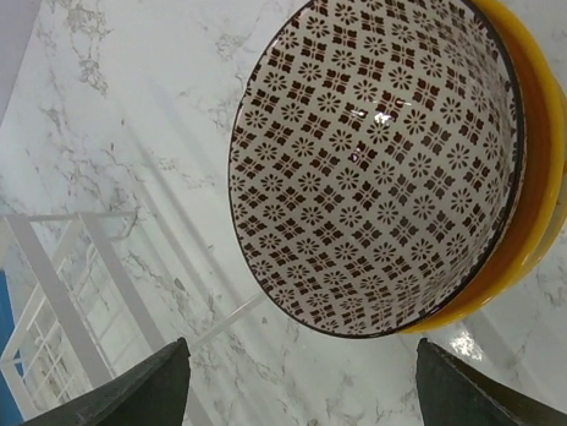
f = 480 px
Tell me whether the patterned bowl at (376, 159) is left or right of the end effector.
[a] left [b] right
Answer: b
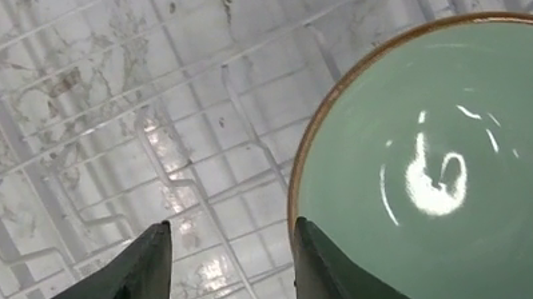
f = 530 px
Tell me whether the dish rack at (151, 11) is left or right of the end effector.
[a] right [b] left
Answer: b
